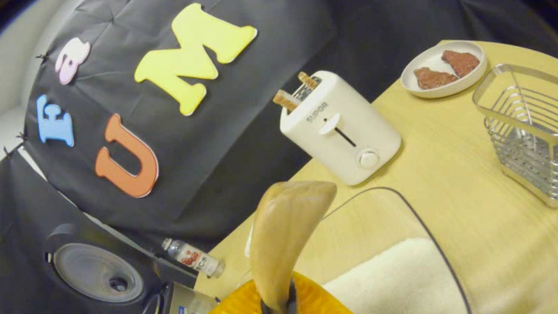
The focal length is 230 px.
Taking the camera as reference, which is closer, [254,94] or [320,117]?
[320,117]

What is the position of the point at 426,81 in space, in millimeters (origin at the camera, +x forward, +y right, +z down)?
(359, 295, -186)

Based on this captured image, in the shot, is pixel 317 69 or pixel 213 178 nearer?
pixel 317 69

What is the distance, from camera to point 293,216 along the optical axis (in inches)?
3.43

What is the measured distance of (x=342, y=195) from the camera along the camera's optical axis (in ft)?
1.239

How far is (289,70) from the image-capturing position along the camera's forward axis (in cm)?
56.1

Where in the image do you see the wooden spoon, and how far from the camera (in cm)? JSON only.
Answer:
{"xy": [286, 231], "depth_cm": 8.7}

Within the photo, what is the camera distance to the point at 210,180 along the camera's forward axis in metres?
0.692

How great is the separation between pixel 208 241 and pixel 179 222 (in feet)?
0.453

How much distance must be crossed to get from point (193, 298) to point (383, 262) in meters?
0.293

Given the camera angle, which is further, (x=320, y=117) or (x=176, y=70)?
(x=176, y=70)

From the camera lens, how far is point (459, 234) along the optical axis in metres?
0.155

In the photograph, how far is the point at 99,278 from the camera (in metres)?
0.263

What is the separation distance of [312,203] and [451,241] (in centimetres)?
18.4

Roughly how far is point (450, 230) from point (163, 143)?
0.750 m

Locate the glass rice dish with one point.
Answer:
[439, 266]

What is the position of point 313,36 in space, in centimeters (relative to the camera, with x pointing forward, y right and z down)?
(51.4, 9.1, -36.7)

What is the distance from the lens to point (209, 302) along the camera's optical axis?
28.8 cm

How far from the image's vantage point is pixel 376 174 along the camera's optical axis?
13.37 inches
